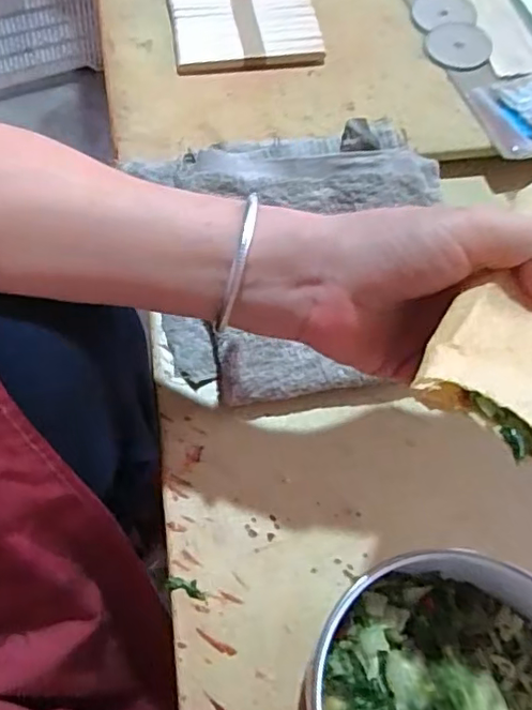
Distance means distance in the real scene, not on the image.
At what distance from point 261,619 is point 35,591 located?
139 mm

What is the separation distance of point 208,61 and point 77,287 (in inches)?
12.05

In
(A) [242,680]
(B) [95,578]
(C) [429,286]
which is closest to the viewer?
(C) [429,286]

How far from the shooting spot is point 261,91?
50.4 centimetres

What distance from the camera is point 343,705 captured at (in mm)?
326

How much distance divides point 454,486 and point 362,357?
5.48 inches

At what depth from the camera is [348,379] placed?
0.403 m

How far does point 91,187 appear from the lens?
0.276m

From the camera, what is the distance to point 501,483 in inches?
16.03

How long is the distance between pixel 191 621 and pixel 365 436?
16.2 cm

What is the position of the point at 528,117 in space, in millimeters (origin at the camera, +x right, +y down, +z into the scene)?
(190, -181, 510)

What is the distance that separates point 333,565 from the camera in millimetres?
369

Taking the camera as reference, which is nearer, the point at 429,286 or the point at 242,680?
the point at 429,286

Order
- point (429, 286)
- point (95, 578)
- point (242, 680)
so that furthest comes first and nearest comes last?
point (95, 578)
point (242, 680)
point (429, 286)

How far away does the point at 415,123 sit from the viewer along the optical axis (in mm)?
512

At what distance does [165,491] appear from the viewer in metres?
0.367

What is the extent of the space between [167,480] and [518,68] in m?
0.456

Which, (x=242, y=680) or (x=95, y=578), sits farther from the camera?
(x=95, y=578)

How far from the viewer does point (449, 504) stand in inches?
15.70

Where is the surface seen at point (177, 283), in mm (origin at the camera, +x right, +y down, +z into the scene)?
(-46, -34, 283)

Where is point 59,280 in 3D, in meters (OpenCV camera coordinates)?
(-0.104, -0.036, 0.282)
